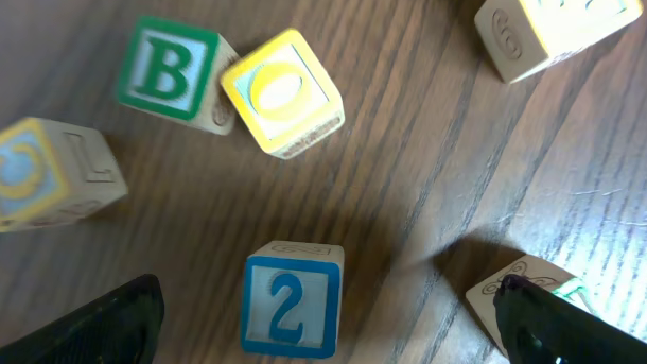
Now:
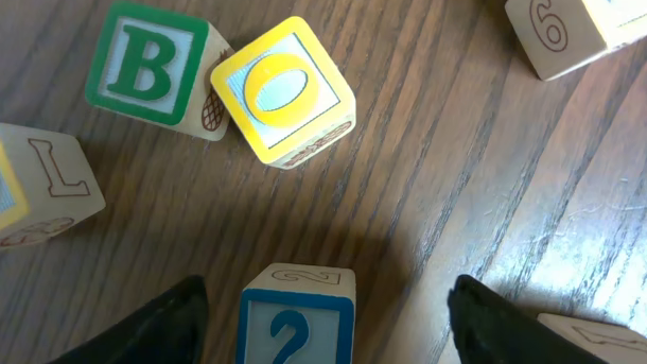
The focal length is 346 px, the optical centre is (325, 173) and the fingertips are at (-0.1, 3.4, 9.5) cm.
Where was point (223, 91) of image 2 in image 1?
[231, 92]
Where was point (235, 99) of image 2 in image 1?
[242, 99]
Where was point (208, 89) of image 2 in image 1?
[218, 90]
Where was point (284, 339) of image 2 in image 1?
[282, 297]
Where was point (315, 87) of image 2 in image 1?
[308, 89]
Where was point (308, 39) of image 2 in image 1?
[303, 49]
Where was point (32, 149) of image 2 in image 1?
[68, 141]
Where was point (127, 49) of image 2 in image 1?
[150, 56]
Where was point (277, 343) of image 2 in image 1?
[276, 301]
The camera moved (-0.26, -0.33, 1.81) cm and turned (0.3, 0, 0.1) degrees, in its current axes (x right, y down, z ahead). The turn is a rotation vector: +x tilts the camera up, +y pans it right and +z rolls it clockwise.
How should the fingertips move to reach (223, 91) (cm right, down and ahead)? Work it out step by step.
In image 1: (231, 92)
Lens distortion: small
Without the rotation = (231, 92) rotated by (-0.3, 0, -0.1) degrees = (231, 94)
Parallax in x = 231 − 223 = 8 px, too small to triangulate
Estimated depth ≈ 9.0 cm
Right of the camera = (x − centre x) × depth ÷ focal length = (223 − 325) × 9.0 ÷ 346 = -2.7 cm
Down from the camera = (y − centre y) × depth ÷ focal length = (91 − 173) × 9.0 ÷ 346 = -2.1 cm
From the fingertips = (right, down, depth) − fingertips = (-2.7, -2.1, 9.0) − (-0.1, 3.4, 9.5) = (-2.6, -5.5, -0.5) cm
Between the fingers? no
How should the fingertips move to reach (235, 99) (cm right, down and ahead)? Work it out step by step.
In image 1: (242, 99)
Lens distortion: small
Without the rotation = (242, 99) rotated by (-0.3, 0, -0.1) degrees = (242, 101)
Parallax in x = 242 − 235 = 7 px, too small to triangulate
Estimated depth ≈ 9.0 cm
Right of the camera = (x − centre x) × depth ÷ focal length = (235 − 325) × 9.0 ÷ 346 = -2.3 cm
Down from the camera = (y − centre y) × depth ÷ focal length = (99 − 173) × 9.0 ÷ 346 = -1.9 cm
From the fingertips = (right, down, depth) − fingertips = (-2.3, -1.9, 9.0) − (-0.1, 3.4, 9.5) = (-2.2, -5.3, -0.5) cm
Between the fingers? no
